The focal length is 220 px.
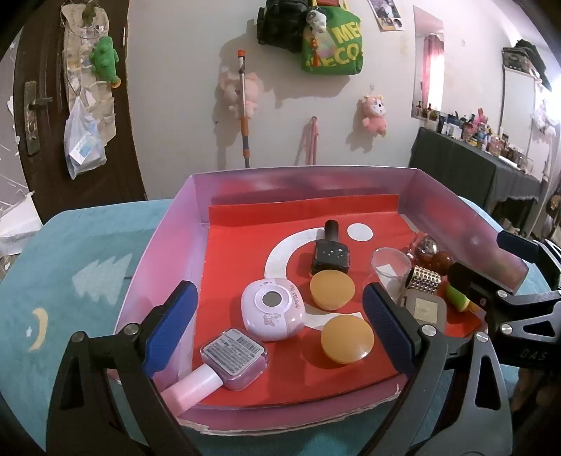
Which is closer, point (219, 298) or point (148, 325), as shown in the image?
point (148, 325)

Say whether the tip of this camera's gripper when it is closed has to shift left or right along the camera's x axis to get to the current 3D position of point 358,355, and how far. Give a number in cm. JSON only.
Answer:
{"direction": "right", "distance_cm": 5.2}

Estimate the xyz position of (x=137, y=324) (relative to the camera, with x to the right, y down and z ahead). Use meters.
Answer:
(-0.057, 0.041, 0.067)

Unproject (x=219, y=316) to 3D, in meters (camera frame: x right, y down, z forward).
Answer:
(-0.048, 0.075, 0.159)

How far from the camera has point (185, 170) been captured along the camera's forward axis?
118.6cm

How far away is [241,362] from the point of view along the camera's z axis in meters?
0.106

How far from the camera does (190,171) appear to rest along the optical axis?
119.2 centimetres

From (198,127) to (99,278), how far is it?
1.083 metres

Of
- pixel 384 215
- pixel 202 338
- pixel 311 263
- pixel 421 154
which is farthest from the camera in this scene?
pixel 421 154

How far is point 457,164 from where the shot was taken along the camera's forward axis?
864 mm

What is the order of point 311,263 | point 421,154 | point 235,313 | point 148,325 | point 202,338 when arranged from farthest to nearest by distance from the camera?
point 421,154 > point 311,263 > point 235,313 > point 202,338 > point 148,325

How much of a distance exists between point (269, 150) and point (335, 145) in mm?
393

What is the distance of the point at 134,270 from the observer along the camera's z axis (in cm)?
19.6

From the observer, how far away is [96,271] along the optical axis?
0.613 ft

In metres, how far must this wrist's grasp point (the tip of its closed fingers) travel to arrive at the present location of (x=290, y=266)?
0.078

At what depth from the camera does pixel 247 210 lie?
0.820 ft

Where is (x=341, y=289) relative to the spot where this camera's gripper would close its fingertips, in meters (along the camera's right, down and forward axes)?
(0.051, 0.018, 0.033)

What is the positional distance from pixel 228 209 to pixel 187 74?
1077 mm

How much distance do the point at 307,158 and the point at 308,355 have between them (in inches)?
47.24

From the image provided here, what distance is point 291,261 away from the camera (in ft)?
0.701

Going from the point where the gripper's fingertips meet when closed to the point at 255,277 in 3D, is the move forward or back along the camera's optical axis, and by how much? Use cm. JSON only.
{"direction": "forward", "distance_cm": 6.5}

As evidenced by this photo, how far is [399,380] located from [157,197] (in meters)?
1.483

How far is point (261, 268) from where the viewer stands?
0.206 meters

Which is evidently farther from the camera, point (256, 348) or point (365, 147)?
point (365, 147)

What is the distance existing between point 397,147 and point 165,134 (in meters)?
1.453

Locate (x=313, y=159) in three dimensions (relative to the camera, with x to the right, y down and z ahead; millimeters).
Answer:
(203, -369, 1195)
